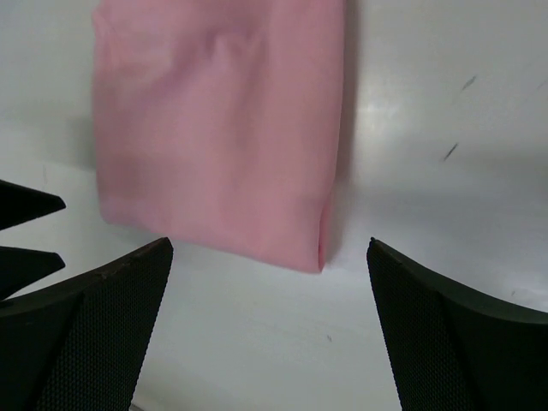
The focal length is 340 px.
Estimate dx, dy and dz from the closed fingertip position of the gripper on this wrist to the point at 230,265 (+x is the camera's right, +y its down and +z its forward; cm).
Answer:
(-3.8, 3.4, 13.9)

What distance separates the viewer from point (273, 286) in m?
0.271

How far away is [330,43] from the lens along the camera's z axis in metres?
0.201

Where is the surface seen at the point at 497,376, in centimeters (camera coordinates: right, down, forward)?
(4.0, 3.2, 6.1)

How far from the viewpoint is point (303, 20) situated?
0.206 meters

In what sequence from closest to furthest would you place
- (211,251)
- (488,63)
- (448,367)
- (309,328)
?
(448,367) → (488,63) → (309,328) → (211,251)

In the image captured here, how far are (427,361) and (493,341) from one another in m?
0.032

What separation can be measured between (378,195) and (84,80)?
0.984 ft

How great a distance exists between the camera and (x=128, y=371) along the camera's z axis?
0.110 metres

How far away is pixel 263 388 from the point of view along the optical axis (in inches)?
12.07

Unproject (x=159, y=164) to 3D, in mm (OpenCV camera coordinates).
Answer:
(-101, -32, 277)

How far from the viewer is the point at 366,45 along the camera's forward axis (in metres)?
0.194

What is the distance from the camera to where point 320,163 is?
0.214 meters

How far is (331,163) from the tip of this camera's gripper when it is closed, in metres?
0.084

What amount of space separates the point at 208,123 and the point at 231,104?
0.96 inches

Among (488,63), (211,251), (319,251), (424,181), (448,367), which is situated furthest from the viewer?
(211,251)

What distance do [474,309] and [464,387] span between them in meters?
0.017

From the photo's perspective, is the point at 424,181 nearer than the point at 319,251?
Yes

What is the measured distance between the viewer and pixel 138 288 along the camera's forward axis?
0.116m

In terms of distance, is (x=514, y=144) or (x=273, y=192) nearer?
(x=514, y=144)

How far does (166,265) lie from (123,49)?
0.744 ft

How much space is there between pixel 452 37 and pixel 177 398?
1.397 feet

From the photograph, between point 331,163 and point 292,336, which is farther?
point 292,336

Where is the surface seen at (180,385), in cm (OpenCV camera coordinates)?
(-11.3, 20.3, 37.0)

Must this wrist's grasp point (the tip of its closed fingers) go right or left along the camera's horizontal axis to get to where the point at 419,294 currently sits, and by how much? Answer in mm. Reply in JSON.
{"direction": "right", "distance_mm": 45}

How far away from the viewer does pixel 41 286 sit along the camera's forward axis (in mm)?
451

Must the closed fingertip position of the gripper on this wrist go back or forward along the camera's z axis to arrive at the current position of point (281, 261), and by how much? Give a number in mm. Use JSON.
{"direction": "forward", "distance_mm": 88}
